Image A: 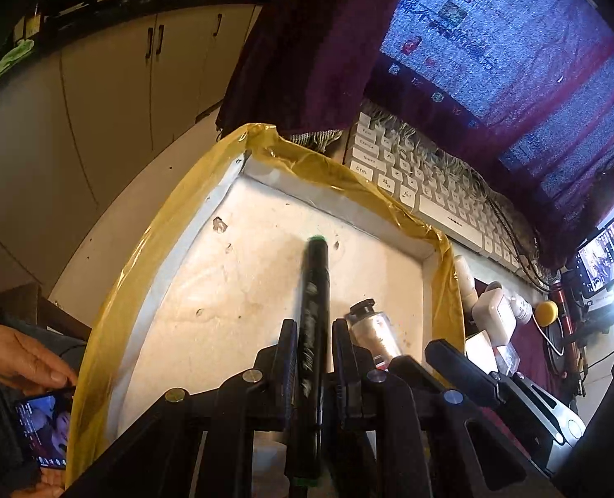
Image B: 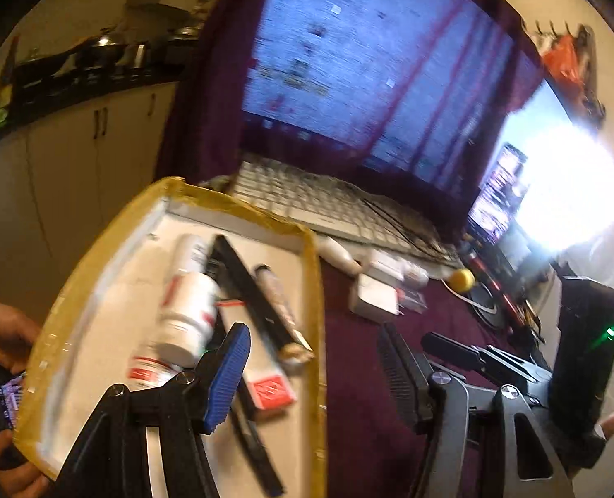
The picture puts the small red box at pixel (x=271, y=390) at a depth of 14.2 centimeters.
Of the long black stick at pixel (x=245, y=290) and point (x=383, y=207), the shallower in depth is the long black stick at pixel (x=245, y=290).
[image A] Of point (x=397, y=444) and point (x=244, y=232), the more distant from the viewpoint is point (x=244, y=232).
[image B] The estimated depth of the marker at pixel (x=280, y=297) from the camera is 21.3 centimeters.
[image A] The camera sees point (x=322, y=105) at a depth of 18.1 centimeters.
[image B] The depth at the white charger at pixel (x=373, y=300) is 26.1 centimeters.
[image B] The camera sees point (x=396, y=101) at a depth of 31.1 centimeters.
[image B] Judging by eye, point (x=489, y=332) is 33.0 centimeters from the camera.
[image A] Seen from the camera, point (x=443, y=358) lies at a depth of 12.2 centimeters.
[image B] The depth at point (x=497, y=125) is 28.6 centimeters.
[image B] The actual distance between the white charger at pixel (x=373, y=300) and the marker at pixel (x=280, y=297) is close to 10.6 centimeters.
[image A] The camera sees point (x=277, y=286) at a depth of 15.2 centimeters.
